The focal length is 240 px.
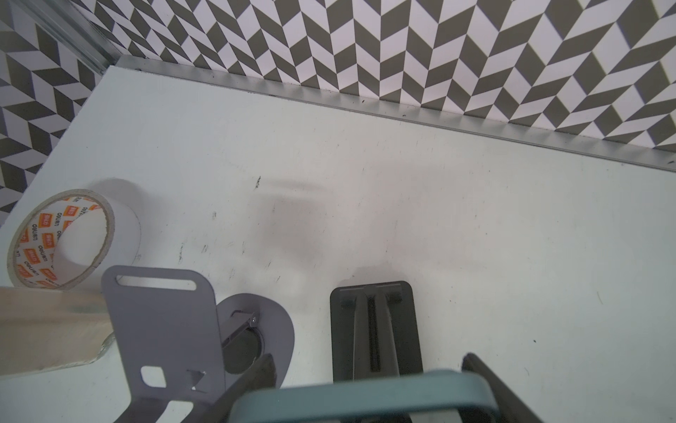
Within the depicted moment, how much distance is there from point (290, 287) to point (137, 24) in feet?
1.148

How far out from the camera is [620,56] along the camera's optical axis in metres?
0.192

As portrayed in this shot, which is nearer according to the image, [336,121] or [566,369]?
[566,369]

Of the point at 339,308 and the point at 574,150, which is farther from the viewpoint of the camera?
the point at 574,150

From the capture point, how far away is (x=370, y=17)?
0.211 meters

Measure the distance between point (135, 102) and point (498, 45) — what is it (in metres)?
0.397

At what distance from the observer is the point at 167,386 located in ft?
0.445

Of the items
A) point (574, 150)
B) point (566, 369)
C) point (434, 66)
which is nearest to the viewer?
point (566, 369)

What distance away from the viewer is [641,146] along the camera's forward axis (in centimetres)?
25.9

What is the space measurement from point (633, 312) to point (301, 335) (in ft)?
0.935

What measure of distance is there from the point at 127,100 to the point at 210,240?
210 millimetres

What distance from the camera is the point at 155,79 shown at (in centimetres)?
29.0

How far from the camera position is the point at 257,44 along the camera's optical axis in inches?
10.39

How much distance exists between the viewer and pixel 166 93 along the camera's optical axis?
0.934 ft

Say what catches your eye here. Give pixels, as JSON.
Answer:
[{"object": "black phone stand", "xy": [373, 322]}]

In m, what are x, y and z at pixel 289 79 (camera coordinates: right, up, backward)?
(-0.091, 0.178, -0.296)

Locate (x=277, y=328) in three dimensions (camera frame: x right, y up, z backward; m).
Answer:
(-0.074, -0.080, -0.205)

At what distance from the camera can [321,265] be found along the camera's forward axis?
22.0cm
